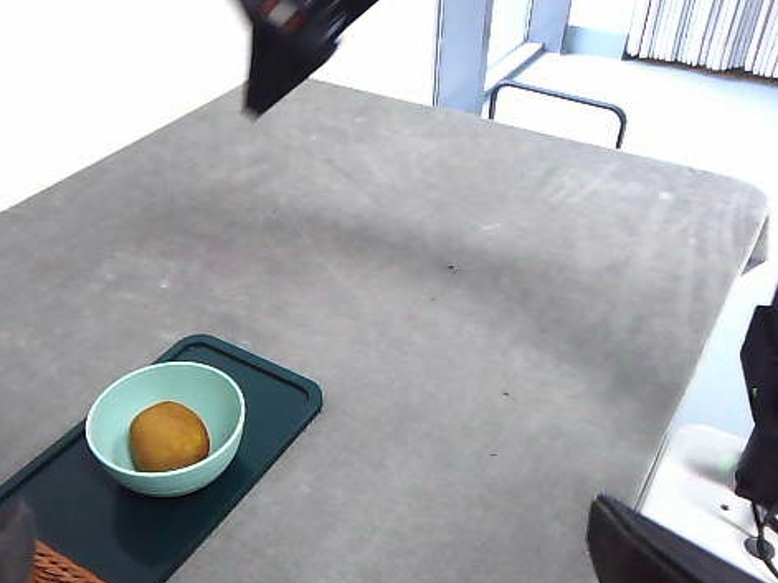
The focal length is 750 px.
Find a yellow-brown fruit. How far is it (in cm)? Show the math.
Position in the image: (169, 436)
Edge pixels: (129, 436), (208, 436)
Size in pixels = 208 - 129 = 79 px
Actual size ~ 6.0 cm
Distance = focal length * actual size / size in pixels = 750 * 6.0 / 79 = 57.0 cm
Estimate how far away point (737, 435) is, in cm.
62.1
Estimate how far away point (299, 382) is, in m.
0.68
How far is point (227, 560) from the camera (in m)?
0.54
